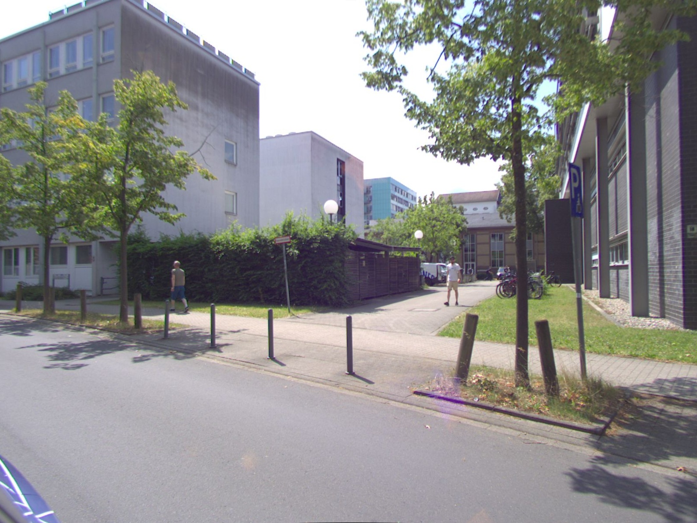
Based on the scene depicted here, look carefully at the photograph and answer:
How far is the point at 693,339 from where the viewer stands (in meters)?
7.87

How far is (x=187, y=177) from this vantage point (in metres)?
12.2

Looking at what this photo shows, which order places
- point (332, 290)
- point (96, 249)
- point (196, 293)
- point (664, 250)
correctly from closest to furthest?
point (664, 250)
point (332, 290)
point (196, 293)
point (96, 249)

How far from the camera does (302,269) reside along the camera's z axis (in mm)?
16265

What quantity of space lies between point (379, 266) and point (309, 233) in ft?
19.5

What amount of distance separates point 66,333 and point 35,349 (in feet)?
8.23

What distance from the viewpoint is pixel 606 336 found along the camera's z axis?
27.5 ft

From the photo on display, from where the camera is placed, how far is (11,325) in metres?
12.1

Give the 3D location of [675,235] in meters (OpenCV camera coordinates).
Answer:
(7.64, -0.59, 10.08)

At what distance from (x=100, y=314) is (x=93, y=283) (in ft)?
37.0

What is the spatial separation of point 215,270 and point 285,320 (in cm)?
736

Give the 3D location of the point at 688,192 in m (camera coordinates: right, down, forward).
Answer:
(7.48, -1.47, 9.46)

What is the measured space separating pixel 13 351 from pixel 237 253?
32.2 feet

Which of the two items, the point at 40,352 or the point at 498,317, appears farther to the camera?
the point at 498,317

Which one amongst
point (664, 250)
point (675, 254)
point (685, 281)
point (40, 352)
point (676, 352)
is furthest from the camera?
point (664, 250)

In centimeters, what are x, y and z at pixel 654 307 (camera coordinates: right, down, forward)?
(820, 119, 1157)

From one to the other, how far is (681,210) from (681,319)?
7.79ft

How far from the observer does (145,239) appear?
67.5 feet

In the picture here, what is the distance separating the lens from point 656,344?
296 inches

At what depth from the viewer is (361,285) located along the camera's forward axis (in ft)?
62.1

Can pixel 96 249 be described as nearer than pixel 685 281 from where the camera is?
No

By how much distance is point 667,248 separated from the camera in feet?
35.3

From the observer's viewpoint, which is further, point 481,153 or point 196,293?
point 196,293
